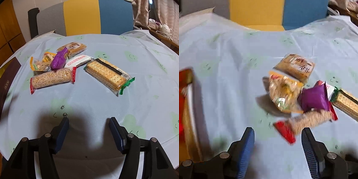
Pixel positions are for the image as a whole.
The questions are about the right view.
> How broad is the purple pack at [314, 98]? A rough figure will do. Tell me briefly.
Roughly 2 inches.
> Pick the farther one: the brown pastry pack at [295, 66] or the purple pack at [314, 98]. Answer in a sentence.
It's the brown pastry pack.
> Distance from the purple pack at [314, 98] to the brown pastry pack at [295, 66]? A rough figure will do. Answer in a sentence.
My estimate is 4 inches.
